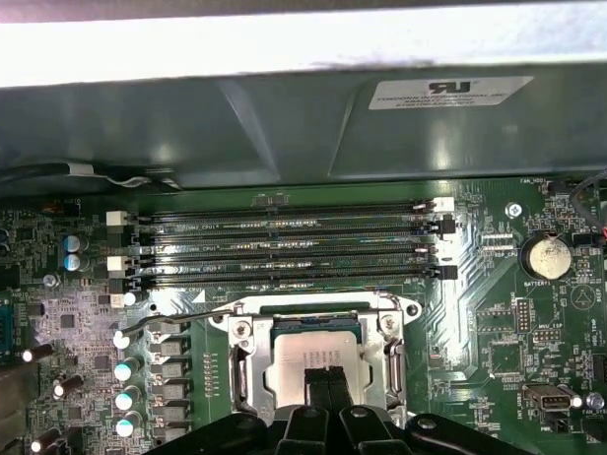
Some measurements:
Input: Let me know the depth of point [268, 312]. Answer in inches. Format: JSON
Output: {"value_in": 7.4}
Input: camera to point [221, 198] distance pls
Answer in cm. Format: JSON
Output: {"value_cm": 19.1}
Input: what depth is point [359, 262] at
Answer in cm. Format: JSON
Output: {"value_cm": 18.9}
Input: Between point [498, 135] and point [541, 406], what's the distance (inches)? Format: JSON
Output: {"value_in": 5.3}
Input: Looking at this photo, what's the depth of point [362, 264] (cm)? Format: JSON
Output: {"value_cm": 18.9}
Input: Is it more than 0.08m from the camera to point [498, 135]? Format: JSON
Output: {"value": true}
